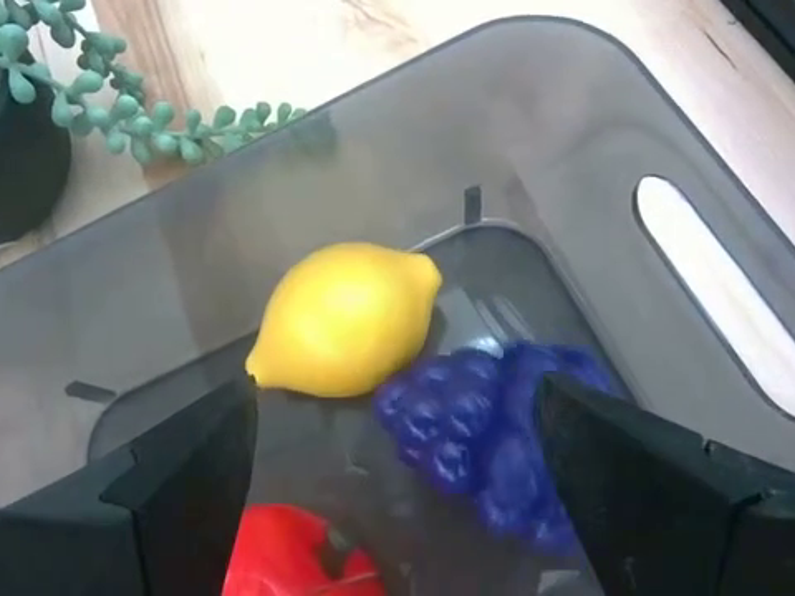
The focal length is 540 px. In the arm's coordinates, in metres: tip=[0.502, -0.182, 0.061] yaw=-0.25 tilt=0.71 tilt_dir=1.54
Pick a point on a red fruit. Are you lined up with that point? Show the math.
Red fruit: pixel (287, 555)
Going straight down, the gripper lands at: (408, 409)
Offset right in the image ~ -0.029 m
Offset up in the image ~ -0.033 m
Image right, in the arm's axes = (cos(yaw), sin(yaw)) = (cos(-0.25), sin(-0.25)) = (0.969, -0.247)
Image up, in the arm's axes = (-sin(yaw), cos(yaw)) = (0.247, 0.969)
Move = offset right * image right + offset up * image up = -0.029 * (0.969, -0.247) + (-0.033) * (0.247, 0.969) = (-0.036, -0.025) m
Goal = tip + move = (0.502, -0.182) + (-0.036, -0.025) = (0.466, -0.207) m
Length of the move = sqrt((-0.036)**2 + (-0.025)**2) = 0.044 m
Lined up (within 0.02 m)? 0.044 >= 0.02, so no
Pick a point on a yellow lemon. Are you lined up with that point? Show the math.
Yellow lemon: pixel (345, 320)
Going straight down, the gripper lands at: (408, 409)
Offset right in the image ~ -0.015 m
Offset up in the image ~ 0.024 m
Image right, in the arm's axes = (cos(yaw), sin(yaw)) = (cos(-0.25), sin(-0.25)) = (0.969, -0.247)
Image up, in the arm's axes = (-sin(yaw), cos(yaw)) = (0.247, 0.969)
Move = offset right * image right + offset up * image up = -0.015 * (0.969, -0.247) + 0.024 * (0.247, 0.969) = (-0.009, 0.027) m
Goal = tip + move = (0.502, -0.182) + (-0.009, 0.027) = (0.493, -0.155) m
Length of the move = sqrt((-0.009)**2 + 0.027**2) = 0.028 m
Lined up (within 0.02 m)? 0.028 >= 0.02, so no
